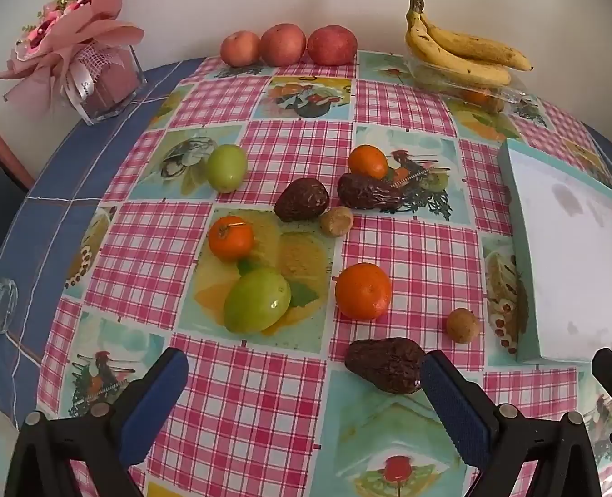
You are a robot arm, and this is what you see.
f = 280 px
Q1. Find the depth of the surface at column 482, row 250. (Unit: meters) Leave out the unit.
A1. 0.210

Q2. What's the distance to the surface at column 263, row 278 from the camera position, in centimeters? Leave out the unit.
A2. 17.6

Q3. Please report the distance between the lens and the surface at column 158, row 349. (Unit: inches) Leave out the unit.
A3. 7.4

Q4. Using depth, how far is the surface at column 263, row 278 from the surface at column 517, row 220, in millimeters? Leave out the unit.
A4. 225

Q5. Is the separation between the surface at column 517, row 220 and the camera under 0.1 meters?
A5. nope

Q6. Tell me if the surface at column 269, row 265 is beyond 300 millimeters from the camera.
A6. nope

